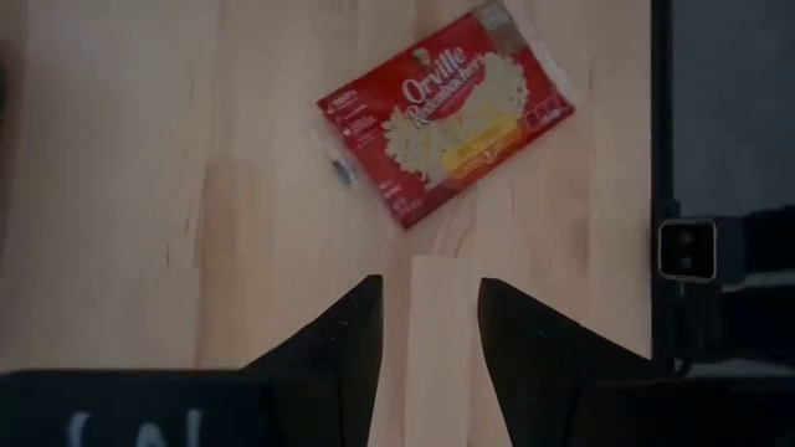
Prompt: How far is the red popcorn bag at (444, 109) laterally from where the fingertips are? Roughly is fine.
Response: Right by 21mm.

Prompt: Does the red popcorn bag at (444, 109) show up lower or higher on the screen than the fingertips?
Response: Higher.

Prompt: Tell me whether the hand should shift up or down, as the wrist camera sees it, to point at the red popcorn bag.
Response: Up.

